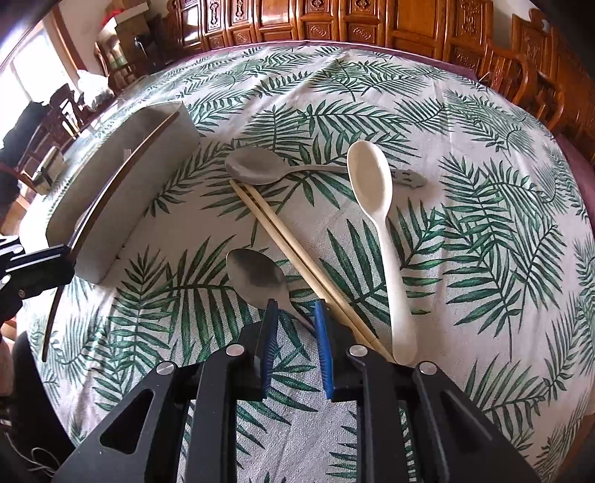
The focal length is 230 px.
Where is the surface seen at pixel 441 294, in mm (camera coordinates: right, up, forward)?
(92, -28, 122)

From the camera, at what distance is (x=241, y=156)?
17.4 cm

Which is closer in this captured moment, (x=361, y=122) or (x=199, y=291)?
(x=199, y=291)

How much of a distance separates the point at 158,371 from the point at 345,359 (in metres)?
0.068

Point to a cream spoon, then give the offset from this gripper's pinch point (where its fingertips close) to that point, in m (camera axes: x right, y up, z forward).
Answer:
[372, 186], offset (0.054, 0.083, 0.026)

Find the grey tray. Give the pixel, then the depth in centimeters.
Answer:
(149, 163), 17.2 centimeters

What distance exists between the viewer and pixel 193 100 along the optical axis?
0.295m

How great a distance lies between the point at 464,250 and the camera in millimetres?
131

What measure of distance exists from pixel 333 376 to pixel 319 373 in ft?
0.168

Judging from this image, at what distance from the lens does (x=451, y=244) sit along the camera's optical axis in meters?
0.134

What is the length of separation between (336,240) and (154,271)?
0.141 metres

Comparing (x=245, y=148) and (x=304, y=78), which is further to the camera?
(x=304, y=78)

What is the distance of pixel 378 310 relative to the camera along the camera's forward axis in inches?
4.91

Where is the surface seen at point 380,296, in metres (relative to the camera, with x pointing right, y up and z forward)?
(0.050, -0.027, 0.128)

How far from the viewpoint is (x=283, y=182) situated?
0.176 m

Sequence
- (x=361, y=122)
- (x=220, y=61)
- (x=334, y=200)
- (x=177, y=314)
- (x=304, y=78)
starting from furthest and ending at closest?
(x=220, y=61) → (x=304, y=78) → (x=361, y=122) → (x=334, y=200) → (x=177, y=314)

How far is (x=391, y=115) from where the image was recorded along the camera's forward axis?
0.203 meters

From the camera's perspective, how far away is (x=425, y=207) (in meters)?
0.150

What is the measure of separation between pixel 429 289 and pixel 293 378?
0.319ft
